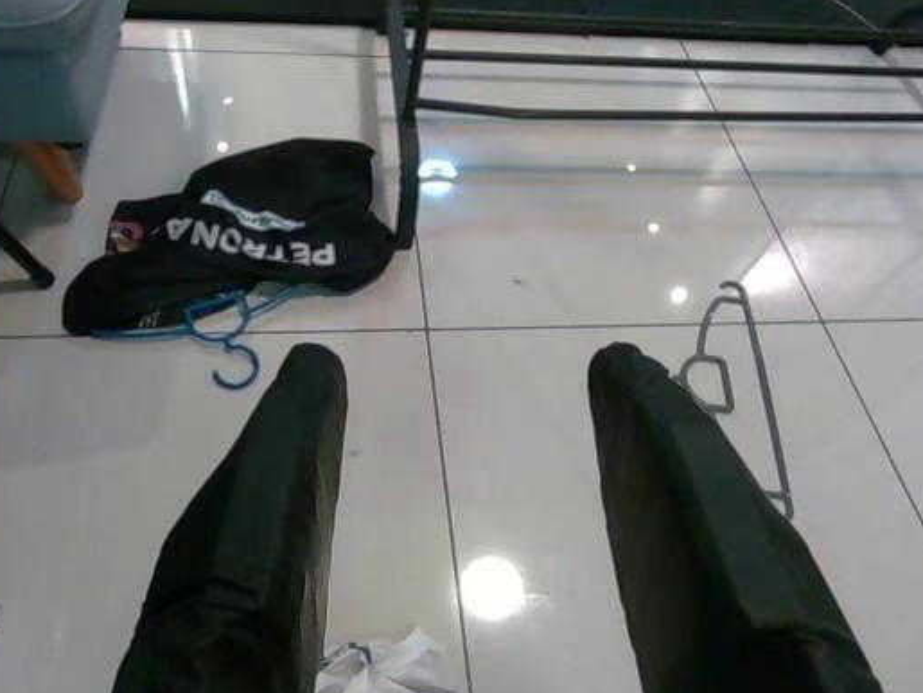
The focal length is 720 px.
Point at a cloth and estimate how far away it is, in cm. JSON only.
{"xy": [399, 677], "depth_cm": 64.4}
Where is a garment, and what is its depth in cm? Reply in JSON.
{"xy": [275, 212], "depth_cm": 90.8}
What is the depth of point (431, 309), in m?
0.900
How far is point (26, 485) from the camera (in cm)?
72.5
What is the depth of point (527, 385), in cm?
85.4
